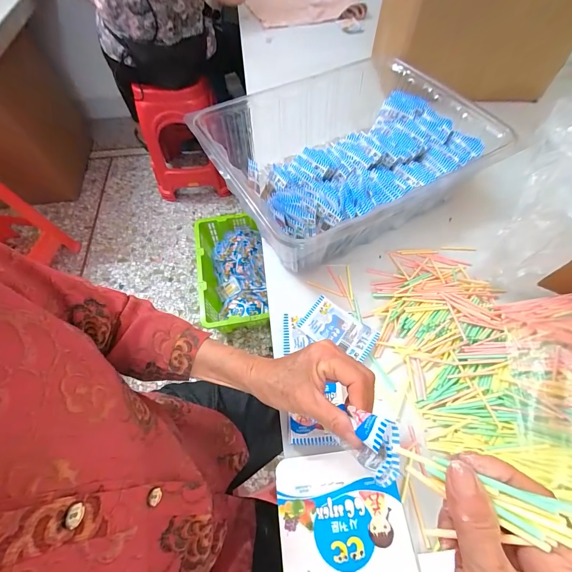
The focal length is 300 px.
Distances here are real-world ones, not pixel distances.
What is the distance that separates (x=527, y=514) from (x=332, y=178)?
1.521ft

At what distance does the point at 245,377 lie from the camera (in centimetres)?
29.8

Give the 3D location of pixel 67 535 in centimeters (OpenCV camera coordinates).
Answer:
(-14.2, 16.3, 19.4)

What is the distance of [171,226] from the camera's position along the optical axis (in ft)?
4.472

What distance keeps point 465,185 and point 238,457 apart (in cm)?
62.6

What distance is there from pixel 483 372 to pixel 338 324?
0.197m

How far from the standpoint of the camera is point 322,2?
36.24 inches

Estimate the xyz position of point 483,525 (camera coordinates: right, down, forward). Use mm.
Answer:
(102, 124, 155)

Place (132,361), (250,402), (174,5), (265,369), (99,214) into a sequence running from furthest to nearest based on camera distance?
(99,214) > (174,5) > (250,402) > (132,361) > (265,369)

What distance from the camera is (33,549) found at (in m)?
0.174

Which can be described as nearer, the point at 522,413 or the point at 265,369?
the point at 265,369

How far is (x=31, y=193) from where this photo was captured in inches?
50.63

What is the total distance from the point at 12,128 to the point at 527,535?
1.700 m

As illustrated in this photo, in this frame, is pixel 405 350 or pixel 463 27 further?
pixel 463 27

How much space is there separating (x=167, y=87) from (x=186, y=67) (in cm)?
9.4

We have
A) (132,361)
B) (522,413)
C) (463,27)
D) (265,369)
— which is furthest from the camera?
(463,27)

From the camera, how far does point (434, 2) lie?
0.646 metres

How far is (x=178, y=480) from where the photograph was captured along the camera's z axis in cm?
29.3

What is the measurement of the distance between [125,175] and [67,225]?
1.185ft

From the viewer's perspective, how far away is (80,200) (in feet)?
4.654

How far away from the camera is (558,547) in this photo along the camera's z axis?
0.490 feet

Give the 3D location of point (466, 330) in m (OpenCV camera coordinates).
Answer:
(0.258, 0.064, 0.428)

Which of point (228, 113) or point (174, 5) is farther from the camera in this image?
point (174, 5)
